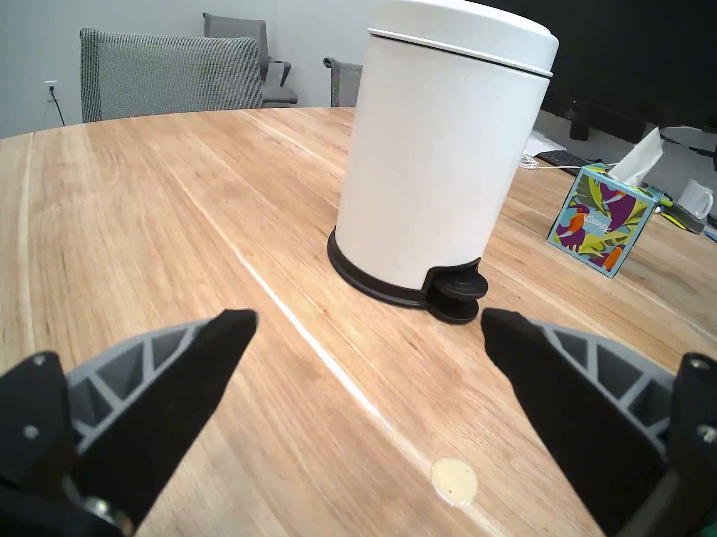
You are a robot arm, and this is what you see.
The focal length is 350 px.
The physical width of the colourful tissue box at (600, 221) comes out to 4.4 inches.
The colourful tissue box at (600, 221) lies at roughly 18.6 inches from the camera.
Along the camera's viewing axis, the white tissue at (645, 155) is 16.7 inches out.
